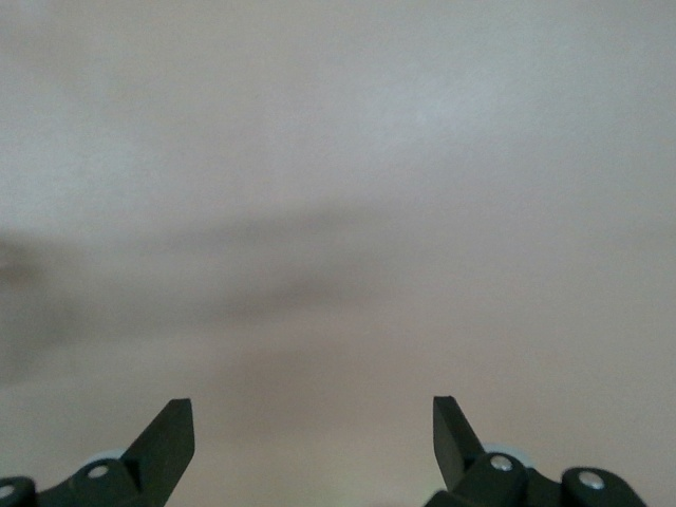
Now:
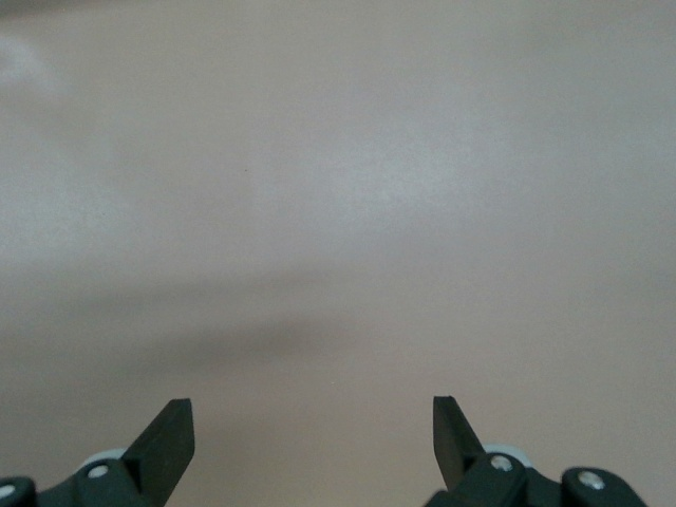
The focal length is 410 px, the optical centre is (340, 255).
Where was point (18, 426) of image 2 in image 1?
[53, 377]
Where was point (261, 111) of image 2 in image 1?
[270, 21]
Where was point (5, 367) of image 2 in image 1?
[32, 320]
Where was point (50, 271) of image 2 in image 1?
[60, 222]
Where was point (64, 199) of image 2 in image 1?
[63, 141]
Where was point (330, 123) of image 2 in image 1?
[353, 30]
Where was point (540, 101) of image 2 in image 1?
out of view
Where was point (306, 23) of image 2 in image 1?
out of view
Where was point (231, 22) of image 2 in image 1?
out of view
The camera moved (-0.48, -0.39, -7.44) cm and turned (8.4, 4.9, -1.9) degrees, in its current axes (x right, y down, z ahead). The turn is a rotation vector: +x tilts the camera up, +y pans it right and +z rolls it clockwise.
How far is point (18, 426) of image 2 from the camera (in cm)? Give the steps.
Match in image 1: (53, 377)
Lens distortion: small
Corrected for the turn = (53, 377) rotated by (-8.4, -4.9, 1.9) degrees = (-28, 446)
Parallax in x = -28 - 18 = -46 px
Pixels from centre = -28 - 340 = -368 px
Depth = (focal length · move right - pixels from centre · move ahead) / parallax = (410 · (-0.48) - (-368) · (-7.44)) / (-46) = (-196.8 - 2737.92) / (-46) = -2934.72 / (-46) = 63.8 cm
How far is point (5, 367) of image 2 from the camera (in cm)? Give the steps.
Match in image 1: (32, 320)
Lens distortion: small
Corrected for the turn = (32, 320) rotated by (-8.4, -4.9, 1.9) degrees = (-43, 379)
Parallax in x = -43 - 5 = -48 px
Pixels from centre = -43 - 340 = -383 px
Depth = (focal length · move right - pixels from centre · move ahead) / parallax = (410 · (-0.48) - (-383) · (-7.44)) / (-48) = (-196.8 - 2849.52) / (-48) = -3046.32 / (-48) = 63.5 cm
